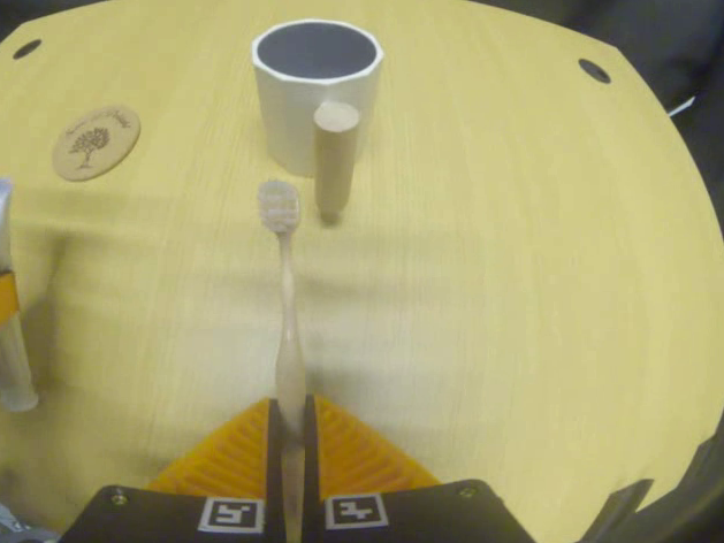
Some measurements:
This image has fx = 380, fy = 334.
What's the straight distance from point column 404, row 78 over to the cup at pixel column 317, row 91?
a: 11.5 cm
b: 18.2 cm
b

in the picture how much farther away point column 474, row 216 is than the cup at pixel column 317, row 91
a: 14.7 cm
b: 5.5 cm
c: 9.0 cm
c

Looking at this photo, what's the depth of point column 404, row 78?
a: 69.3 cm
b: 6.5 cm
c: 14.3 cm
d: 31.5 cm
d

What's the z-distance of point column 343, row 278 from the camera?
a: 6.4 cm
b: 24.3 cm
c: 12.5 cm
b

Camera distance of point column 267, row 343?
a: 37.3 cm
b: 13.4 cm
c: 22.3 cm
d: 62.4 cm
c

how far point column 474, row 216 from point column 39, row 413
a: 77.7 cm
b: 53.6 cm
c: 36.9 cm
c

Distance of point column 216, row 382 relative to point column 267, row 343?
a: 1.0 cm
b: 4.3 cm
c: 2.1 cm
b

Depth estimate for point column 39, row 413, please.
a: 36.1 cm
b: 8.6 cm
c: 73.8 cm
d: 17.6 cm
d

